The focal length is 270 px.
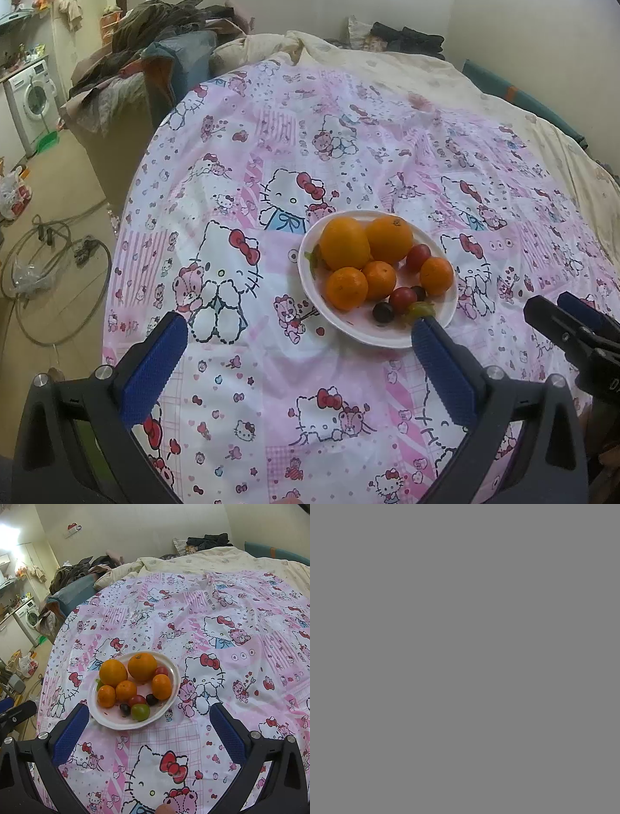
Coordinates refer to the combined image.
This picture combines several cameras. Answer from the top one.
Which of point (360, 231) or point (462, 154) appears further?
point (462, 154)

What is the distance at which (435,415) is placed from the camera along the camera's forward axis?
0.681 ft

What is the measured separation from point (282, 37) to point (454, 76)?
863 millimetres

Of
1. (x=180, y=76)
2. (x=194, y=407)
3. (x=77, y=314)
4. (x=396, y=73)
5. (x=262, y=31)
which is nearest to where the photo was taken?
(x=194, y=407)

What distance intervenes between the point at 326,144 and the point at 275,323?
35.7cm

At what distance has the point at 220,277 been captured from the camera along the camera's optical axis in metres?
0.250

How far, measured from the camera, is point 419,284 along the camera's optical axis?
1.030 feet

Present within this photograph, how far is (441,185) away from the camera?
44.7 cm

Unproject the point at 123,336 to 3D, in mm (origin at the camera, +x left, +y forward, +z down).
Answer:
(209, 235, 99)

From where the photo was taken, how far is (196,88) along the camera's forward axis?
38.8 cm

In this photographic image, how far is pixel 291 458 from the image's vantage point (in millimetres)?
171

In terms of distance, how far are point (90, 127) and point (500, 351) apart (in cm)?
95.8

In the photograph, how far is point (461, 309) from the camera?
283 millimetres

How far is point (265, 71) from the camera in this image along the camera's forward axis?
55.8 centimetres

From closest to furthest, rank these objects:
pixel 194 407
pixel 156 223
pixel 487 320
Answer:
pixel 194 407
pixel 487 320
pixel 156 223

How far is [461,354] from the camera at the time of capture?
0.074 meters

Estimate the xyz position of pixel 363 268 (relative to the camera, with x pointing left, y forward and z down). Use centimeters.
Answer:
(-5.9, 28.9, 1.8)

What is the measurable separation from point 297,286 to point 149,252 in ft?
0.632

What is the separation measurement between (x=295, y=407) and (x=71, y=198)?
1.472 meters

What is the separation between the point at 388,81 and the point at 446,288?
3.073 feet

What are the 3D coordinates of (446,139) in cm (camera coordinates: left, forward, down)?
(-31.6, 51.0, -25.1)

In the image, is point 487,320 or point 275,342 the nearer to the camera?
point 275,342

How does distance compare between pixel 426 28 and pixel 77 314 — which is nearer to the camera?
pixel 77 314
